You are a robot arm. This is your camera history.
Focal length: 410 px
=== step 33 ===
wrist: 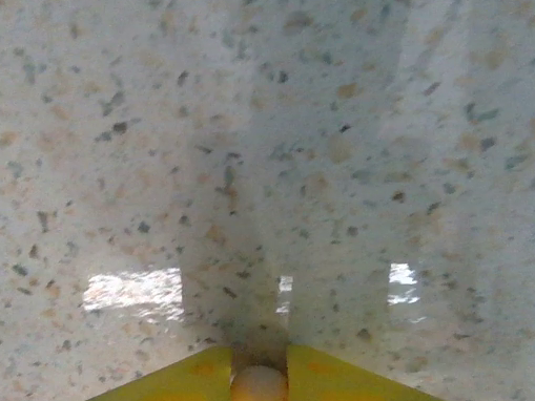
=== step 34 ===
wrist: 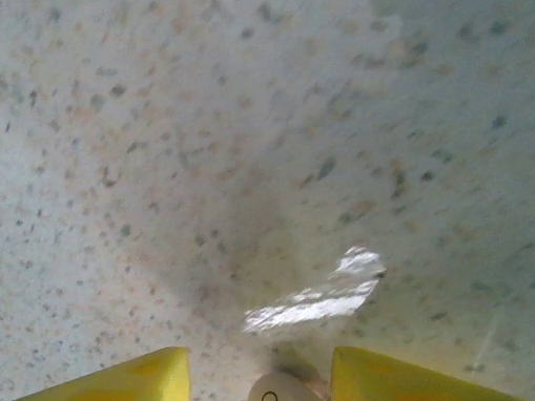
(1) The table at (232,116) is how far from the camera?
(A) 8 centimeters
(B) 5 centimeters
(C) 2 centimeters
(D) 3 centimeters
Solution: (A)
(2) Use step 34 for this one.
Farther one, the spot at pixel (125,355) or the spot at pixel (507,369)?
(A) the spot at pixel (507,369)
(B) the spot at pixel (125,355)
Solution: (B)
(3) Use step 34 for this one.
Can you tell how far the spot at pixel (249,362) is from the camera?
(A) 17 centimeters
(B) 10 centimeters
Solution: (B)
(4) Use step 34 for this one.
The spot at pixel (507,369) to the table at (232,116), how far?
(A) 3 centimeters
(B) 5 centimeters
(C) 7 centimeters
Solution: (C)
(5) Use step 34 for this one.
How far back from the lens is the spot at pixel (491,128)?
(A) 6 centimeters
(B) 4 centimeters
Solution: (A)
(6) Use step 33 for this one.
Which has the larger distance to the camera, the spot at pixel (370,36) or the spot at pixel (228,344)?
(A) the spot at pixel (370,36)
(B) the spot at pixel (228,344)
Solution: (B)
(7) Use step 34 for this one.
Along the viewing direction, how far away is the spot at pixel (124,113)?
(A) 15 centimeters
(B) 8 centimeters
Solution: (B)
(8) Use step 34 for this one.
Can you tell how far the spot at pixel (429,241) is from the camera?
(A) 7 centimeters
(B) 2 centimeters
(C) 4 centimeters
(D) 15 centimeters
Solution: (A)
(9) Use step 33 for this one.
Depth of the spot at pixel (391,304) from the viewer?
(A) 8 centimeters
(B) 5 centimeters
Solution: (A)
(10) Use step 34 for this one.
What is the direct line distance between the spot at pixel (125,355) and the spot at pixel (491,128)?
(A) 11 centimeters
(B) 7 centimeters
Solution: (A)
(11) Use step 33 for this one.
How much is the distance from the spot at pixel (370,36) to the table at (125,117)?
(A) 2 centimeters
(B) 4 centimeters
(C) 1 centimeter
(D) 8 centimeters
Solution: (B)
